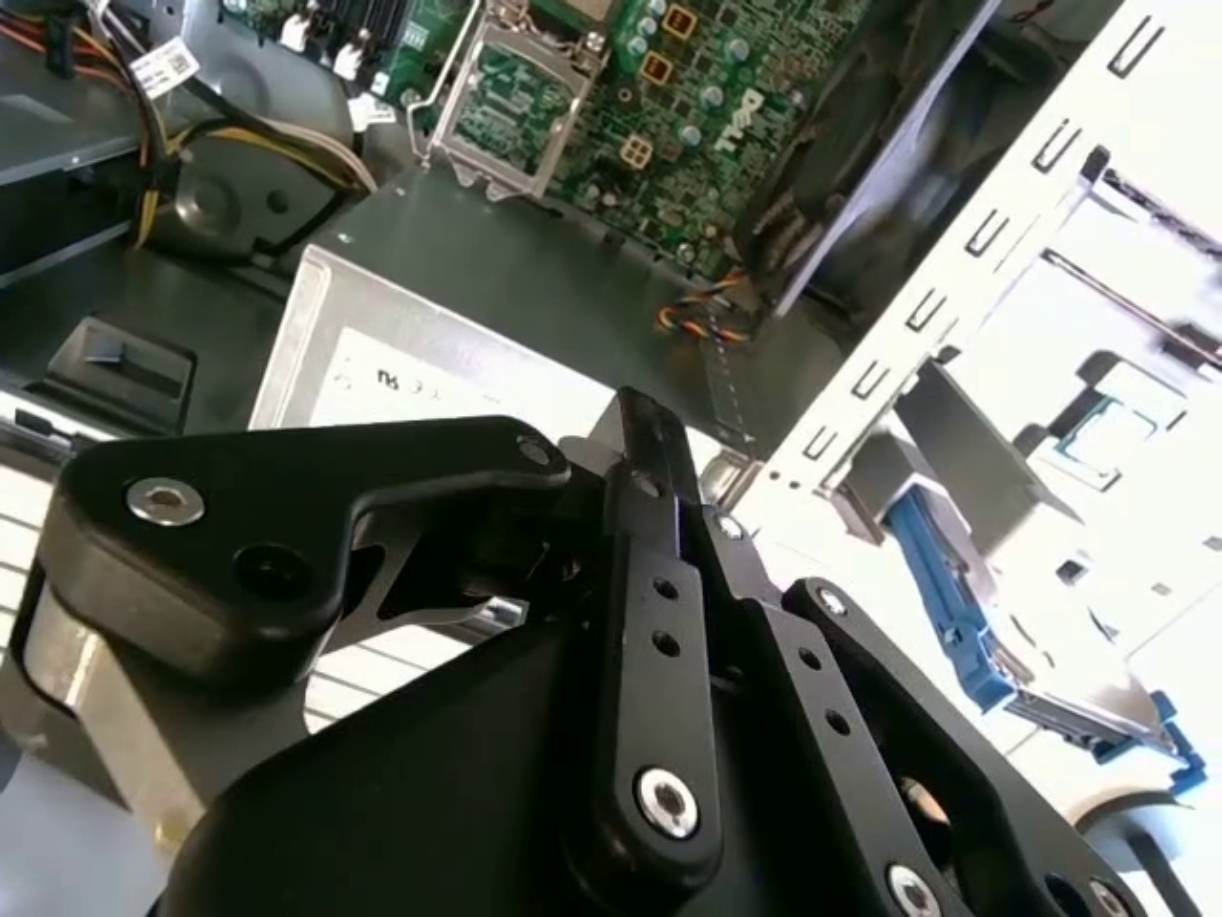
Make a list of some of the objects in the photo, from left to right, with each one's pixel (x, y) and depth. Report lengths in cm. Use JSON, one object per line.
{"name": "silver metal box", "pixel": [48, 123], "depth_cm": 25.8}
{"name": "black orange cable", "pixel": [690, 314], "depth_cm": 29.5}
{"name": "green circuit board", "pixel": [692, 106], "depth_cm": 30.9}
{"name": "black cooling fan", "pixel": [875, 170], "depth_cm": 18.5}

